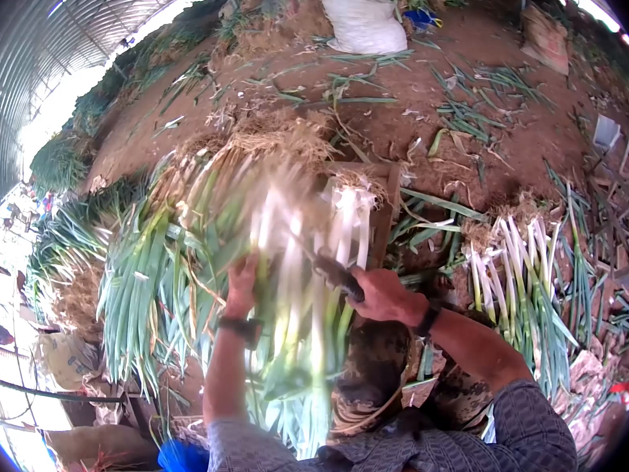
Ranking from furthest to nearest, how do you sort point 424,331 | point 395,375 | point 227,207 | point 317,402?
1. point 227,207
2. point 317,402
3. point 395,375
4. point 424,331

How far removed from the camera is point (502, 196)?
32.24 inches

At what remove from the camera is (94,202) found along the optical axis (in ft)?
4.40

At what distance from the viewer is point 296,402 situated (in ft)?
1.84

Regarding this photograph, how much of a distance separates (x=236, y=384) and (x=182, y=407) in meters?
0.92

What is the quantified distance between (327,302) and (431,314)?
239 mm

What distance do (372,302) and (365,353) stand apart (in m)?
0.11

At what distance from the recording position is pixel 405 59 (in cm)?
123.9

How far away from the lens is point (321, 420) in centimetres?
48.8

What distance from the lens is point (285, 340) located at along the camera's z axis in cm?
55.1

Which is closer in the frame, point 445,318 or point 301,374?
point 445,318

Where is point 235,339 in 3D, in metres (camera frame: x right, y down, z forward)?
(-0.146, 0.196, 0.414)

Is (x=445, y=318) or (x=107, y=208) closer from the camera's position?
(x=445, y=318)

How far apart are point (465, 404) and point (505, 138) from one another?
3.994 feet

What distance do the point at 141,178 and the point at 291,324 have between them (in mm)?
1870

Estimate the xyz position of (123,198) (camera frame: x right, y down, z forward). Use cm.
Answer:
(-156.2, -29.5, 154.1)

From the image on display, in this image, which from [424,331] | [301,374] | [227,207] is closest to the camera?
[424,331]

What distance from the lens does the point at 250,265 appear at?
1.631 ft

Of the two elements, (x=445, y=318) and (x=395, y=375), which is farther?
(x=395, y=375)

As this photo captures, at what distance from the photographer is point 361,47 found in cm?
127.2

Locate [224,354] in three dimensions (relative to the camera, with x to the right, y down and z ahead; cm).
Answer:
(-16.0, 21.5, 38.4)

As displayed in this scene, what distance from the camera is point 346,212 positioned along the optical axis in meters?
0.51

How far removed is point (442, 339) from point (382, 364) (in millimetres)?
128
